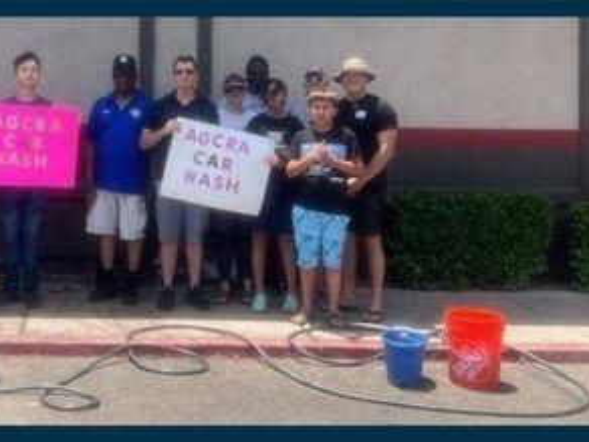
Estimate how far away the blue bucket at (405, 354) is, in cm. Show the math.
Endpoints: (405, 327), (405, 388)
Physical size ≈ 37.2 cm
Apparent size = 388 - 327 = 61 px
Focal length ≈ 1030 px
Depth = focal length · physical size / apparent size = 1030 · 37.2 / 61 = 628.1 cm
